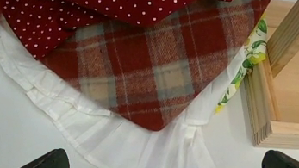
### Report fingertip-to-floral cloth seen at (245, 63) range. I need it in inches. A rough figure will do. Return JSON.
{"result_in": 14}

